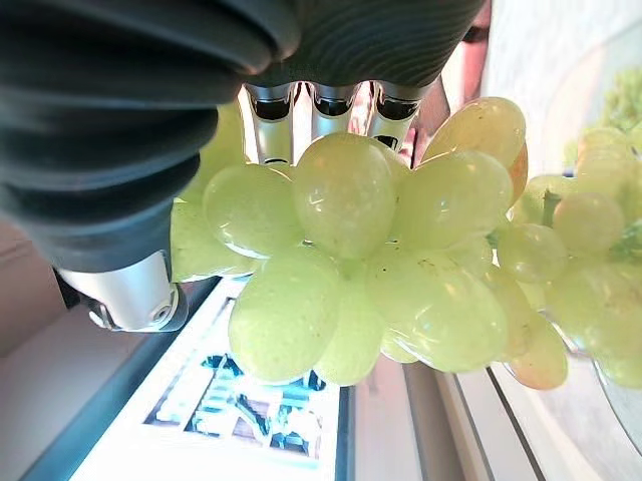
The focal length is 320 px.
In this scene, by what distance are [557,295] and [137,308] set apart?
13.4 centimetres

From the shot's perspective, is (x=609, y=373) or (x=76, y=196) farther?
(x=609, y=373)

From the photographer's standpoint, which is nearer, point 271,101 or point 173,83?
point 173,83

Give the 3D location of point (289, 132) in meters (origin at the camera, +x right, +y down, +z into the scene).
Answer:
(-0.008, -0.052, 0.131)

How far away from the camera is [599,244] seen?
4.29 inches

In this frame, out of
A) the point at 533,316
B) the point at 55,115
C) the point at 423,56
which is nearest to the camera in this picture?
the point at 55,115

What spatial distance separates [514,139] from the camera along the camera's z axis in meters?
0.109

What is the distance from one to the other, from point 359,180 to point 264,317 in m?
0.041

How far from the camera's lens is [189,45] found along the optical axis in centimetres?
4.4

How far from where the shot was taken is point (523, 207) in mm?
132

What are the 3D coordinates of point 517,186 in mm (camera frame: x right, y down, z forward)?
(78, -27, 119)

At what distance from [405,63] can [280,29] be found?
0.116 feet

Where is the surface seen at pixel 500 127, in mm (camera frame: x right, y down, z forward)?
(65, -44, 107)

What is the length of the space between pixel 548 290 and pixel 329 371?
0.083m

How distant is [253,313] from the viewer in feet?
0.258

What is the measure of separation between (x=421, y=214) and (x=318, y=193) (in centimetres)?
3.0

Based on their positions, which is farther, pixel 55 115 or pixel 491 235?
pixel 491 235

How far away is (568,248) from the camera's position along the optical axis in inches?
4.48

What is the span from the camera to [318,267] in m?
0.086

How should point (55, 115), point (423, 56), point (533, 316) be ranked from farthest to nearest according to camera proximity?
1. point (533, 316)
2. point (423, 56)
3. point (55, 115)

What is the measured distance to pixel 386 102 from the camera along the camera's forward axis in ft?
0.348

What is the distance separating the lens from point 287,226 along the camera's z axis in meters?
0.086

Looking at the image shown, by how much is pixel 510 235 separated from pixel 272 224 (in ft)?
0.275
